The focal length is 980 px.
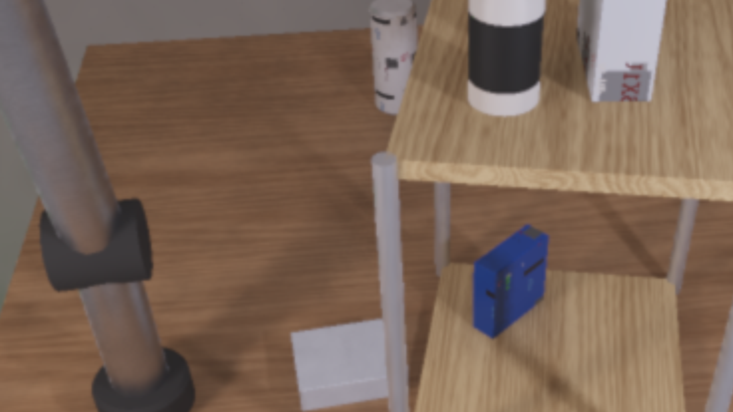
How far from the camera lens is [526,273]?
2.820 feet

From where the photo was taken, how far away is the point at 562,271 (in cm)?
93.5

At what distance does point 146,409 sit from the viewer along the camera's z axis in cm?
80.2

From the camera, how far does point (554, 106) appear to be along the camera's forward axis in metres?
0.613

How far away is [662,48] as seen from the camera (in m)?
0.665

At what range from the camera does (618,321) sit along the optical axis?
87.6cm

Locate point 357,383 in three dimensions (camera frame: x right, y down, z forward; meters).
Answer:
(-0.006, 0.150, 0.822)

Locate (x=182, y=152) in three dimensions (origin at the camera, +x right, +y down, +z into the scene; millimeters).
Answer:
(-210, -60, 1163)

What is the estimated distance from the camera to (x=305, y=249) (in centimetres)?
100.7

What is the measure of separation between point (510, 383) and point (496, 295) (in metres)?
0.076

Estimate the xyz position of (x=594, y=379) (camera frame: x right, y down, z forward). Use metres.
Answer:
(0.197, 0.149, 0.822)

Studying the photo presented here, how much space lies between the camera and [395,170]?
57.7 cm

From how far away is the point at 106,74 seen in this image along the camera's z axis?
1317 mm
